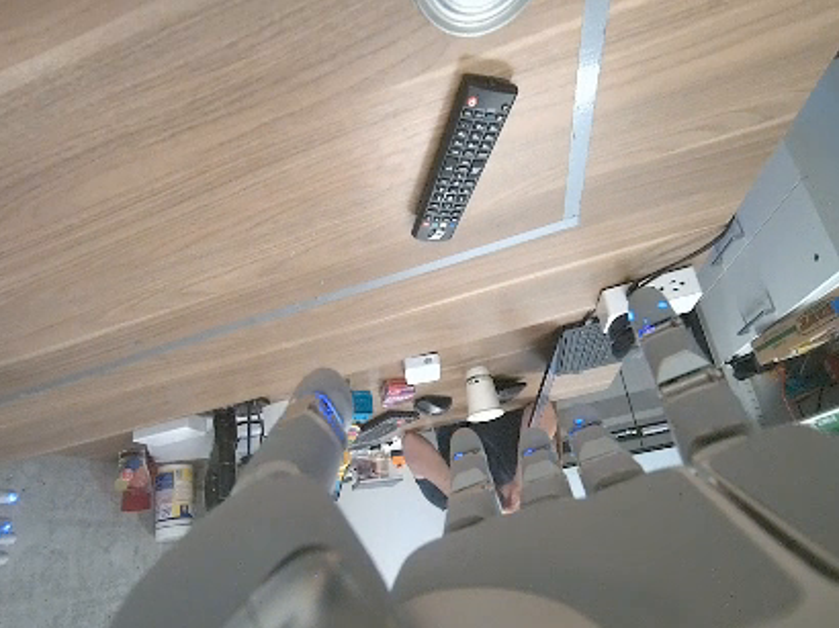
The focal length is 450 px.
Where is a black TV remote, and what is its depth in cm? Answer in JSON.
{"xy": [488, 95], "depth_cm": 35.7}
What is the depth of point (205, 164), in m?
0.39
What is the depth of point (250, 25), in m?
0.30
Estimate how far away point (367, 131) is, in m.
0.39
